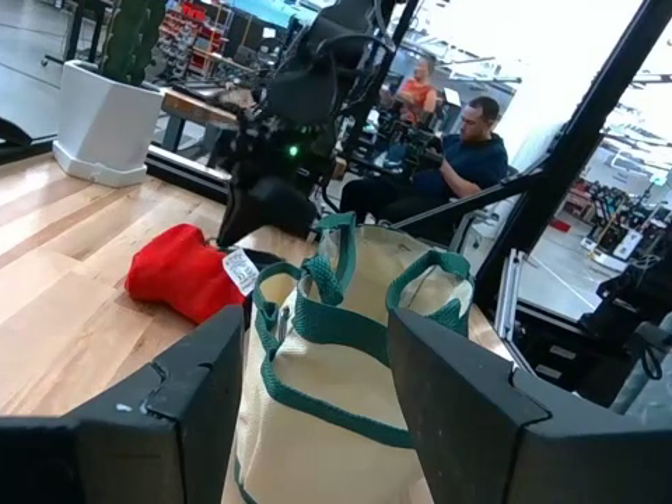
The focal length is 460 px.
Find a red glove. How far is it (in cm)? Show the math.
Location: (178, 277)
Opposite edges: (138, 299), (225, 255)
Size in the image = √((225 - 138)² + (299 - 255)²) = 97 px
Actual size ≈ 8.5 cm
Distance = focal length · actual size / size in the image = 460 · 8.5 / 97 = 40.3 cm
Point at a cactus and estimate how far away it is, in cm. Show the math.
Location: (125, 48)
Opposite edges: (110, 32), (153, 44)
Size in the image = √((153 - 110)² + (44 - 32)²) = 45 px
Actual size ≈ 5.5 cm
Distance = focal length · actual size / size in the image = 460 · 5.5 / 45 = 56.2 cm
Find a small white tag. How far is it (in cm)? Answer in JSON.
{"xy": [240, 268], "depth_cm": 39.2}
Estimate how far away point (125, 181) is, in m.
0.657
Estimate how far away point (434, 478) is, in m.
0.082
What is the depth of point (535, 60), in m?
3.486
